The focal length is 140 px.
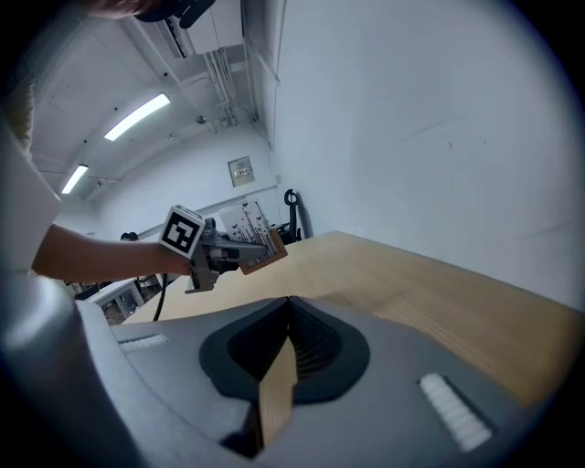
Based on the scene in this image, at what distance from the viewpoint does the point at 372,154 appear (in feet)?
1.198

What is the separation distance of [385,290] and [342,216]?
50.5 cm

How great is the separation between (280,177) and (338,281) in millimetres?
2307

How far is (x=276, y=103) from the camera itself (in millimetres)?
1113

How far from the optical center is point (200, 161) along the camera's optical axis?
2.226 m

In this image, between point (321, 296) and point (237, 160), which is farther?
point (237, 160)

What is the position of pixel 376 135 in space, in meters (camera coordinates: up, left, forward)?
(0.276, -0.247, 0.319)

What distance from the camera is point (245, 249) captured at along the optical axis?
0.249m

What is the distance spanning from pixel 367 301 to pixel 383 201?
0.317m

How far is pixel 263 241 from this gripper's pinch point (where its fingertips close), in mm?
179

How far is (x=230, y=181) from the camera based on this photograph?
2.392 m

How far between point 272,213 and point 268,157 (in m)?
1.071

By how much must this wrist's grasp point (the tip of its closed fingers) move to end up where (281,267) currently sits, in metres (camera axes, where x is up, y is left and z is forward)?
(-0.085, 0.028, 0.399)

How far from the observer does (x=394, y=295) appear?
0.679 ft

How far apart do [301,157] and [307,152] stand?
0.167 metres

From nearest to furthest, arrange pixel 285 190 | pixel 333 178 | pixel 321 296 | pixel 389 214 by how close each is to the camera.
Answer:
pixel 321 296
pixel 389 214
pixel 333 178
pixel 285 190

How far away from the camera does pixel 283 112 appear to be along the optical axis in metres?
1.022

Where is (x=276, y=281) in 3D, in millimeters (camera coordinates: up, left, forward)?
(-157, 46, 412)

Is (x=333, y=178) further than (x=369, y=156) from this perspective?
Yes

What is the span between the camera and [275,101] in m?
1.112

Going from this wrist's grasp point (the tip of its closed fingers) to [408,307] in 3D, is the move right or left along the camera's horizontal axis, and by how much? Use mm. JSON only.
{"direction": "right", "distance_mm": 199}

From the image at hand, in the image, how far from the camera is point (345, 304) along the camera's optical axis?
0.234 metres

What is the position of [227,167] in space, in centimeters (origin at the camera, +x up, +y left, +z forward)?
(118.1, 120.4, 233.7)

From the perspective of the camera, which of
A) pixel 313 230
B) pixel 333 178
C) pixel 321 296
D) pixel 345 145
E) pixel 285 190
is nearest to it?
pixel 321 296

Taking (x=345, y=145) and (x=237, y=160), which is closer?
(x=345, y=145)

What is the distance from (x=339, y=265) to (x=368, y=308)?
7.51 inches

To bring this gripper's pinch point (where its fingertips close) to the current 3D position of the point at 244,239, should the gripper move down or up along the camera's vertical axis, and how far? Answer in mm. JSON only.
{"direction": "up", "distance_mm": 36}
